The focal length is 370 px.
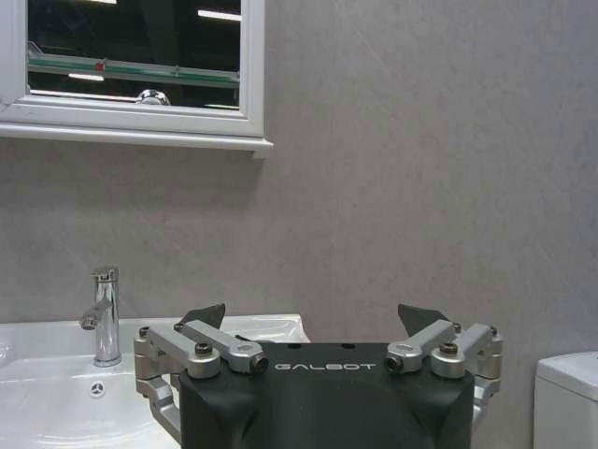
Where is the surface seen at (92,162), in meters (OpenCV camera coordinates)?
(-0.429, -0.139, 0.771)

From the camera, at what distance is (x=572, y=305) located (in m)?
1.035

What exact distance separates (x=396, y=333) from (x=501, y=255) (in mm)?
364

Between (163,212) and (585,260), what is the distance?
1161 mm

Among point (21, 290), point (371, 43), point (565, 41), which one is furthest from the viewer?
point (565, 41)

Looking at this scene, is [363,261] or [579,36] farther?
[579,36]

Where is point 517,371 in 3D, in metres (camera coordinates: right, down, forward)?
(0.617, 0.399, 1.000)

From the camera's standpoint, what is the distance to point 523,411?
1004 millimetres

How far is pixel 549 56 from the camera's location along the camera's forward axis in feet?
3.311

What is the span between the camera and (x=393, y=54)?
0.913 m

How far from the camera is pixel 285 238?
2.833 feet

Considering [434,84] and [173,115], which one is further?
[434,84]

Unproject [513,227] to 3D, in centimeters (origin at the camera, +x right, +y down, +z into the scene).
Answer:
(60.1, 0.1, 99.4)

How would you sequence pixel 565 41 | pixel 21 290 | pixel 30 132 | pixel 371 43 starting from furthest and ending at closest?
pixel 565 41
pixel 371 43
pixel 21 290
pixel 30 132

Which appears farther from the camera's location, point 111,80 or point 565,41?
point 565,41

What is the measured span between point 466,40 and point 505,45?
0.398ft

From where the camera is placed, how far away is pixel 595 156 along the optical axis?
3.430 ft

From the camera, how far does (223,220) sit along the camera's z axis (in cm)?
83.2

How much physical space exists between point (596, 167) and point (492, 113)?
37.3 cm

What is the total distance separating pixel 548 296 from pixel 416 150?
22.46 inches

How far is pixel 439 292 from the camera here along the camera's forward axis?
95.0 centimetres

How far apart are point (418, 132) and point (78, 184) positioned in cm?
80.5

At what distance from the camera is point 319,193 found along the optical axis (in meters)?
0.879
